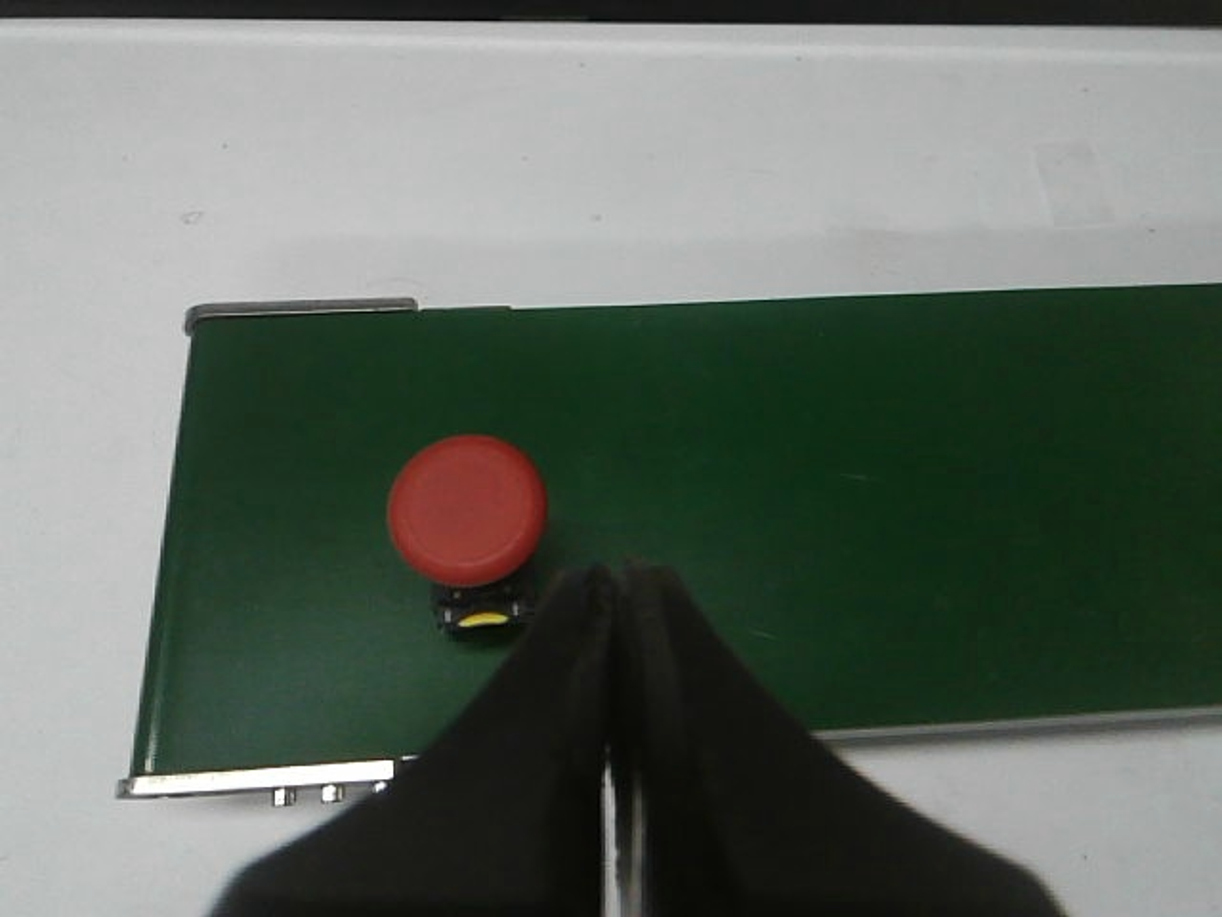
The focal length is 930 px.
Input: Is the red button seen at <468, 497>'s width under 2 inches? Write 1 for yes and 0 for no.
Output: 1
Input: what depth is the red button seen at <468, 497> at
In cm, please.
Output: The depth is 24.3 centimetres.
